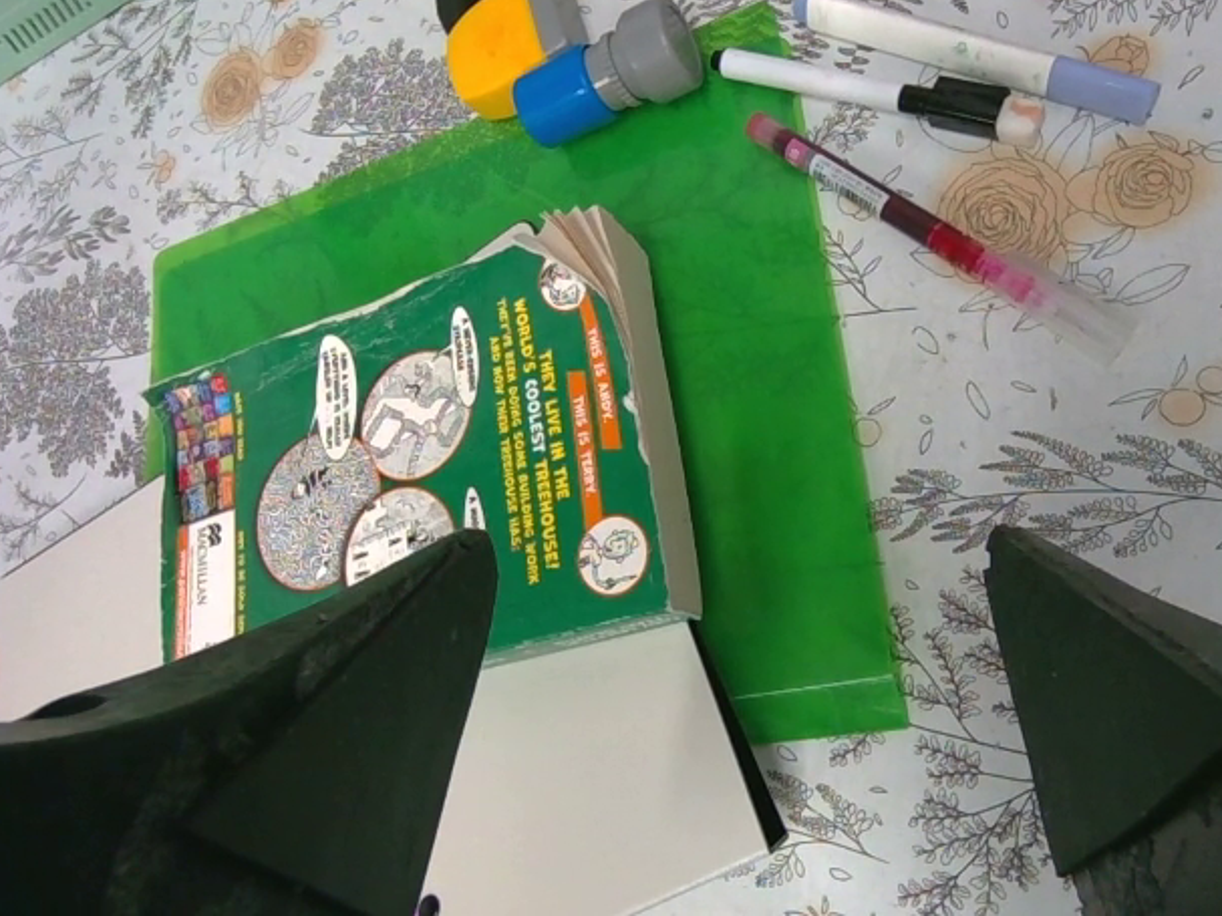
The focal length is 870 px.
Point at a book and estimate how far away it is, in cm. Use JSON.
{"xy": [453, 411], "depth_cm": 28.6}
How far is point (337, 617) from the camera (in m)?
0.101
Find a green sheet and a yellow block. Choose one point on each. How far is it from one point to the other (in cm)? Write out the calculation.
Green sheet: pixel (707, 200), depth: about 30.6 cm
Yellow block: pixel (494, 51), depth: about 32.5 cm
Offset across the image: about 10.2 cm
Depth offset = 32.5 - 30.6 = 1.9 cm
Total distance = sqrt(offset across the image^2 + depth offset^2) = sqrt(10.2^2 + 1.9^2) = 10.4 cm
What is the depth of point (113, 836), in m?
0.061
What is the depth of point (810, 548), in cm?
27.1
